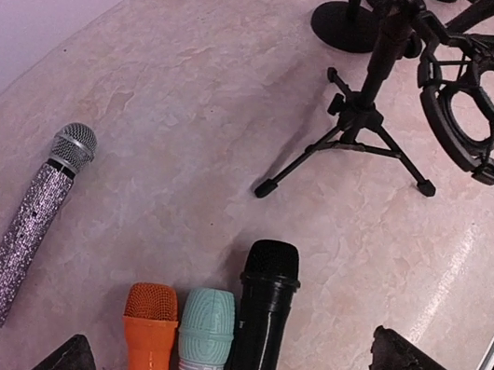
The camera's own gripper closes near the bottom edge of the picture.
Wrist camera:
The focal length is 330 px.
In order to align with the orange microphone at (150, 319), should the arm translate left or right?
Looks like left.
What's the distance from my viewpoint to the orange microphone? Use m.
Roughly 0.238 m.
